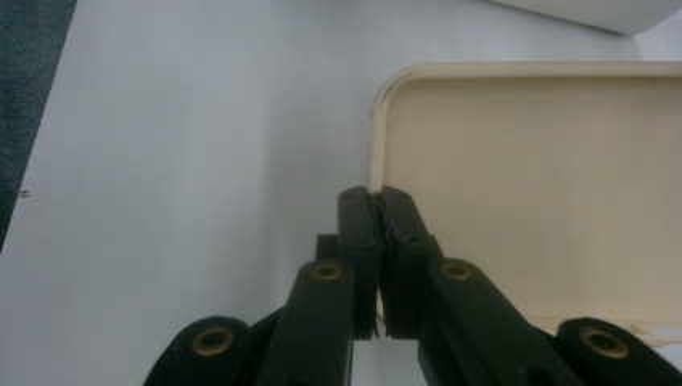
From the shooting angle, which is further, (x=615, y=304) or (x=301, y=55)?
(x=301, y=55)

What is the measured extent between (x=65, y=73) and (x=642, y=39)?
1.336 ft

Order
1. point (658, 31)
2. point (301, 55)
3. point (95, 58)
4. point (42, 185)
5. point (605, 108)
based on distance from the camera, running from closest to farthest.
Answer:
point (605, 108) → point (42, 185) → point (95, 58) → point (301, 55) → point (658, 31)

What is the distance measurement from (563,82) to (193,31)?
172mm

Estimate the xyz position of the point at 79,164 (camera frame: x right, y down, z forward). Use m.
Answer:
(-0.111, -0.012, 0.148)

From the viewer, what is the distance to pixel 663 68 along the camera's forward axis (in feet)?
0.354

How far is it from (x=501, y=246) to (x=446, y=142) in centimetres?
4.4

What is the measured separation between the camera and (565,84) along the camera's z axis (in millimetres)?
119

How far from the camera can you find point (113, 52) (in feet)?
0.548

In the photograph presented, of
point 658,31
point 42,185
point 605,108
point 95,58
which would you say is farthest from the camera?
point 658,31

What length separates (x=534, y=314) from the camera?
129mm

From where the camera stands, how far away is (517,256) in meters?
0.129

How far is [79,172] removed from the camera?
0.481ft

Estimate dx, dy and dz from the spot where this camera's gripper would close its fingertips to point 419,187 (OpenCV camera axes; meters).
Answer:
(0.020, -0.009, 0.017)

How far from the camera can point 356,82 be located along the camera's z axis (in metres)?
0.199

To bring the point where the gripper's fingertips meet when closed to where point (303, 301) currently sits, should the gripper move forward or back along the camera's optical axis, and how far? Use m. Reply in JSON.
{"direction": "back", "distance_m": 0.050}

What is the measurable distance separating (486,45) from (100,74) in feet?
0.752

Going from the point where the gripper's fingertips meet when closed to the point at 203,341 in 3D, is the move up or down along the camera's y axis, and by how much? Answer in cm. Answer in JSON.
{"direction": "down", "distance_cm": 1.7}

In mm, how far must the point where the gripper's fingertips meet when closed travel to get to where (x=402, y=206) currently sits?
21

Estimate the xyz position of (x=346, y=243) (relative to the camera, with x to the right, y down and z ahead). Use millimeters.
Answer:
(1, 11, 78)

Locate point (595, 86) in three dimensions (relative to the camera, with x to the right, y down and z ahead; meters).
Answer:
(0.087, -0.037, 0.119)

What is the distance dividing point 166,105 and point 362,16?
0.420 ft

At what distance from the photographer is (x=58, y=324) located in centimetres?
12.9

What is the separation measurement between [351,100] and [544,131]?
10.1 centimetres

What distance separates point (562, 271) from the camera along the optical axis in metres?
0.129

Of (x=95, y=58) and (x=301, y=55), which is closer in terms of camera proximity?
(x=95, y=58)

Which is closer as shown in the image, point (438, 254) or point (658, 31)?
point (438, 254)
